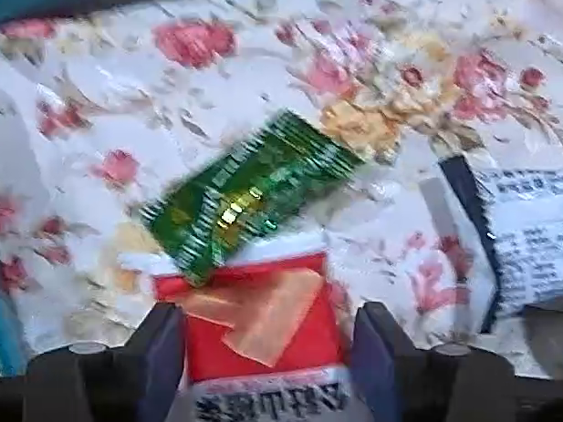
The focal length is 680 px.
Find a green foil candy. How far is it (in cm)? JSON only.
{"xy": [260, 185], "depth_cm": 18.7}
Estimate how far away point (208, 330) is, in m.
0.167
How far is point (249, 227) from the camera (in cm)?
18.5
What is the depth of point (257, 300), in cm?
17.5
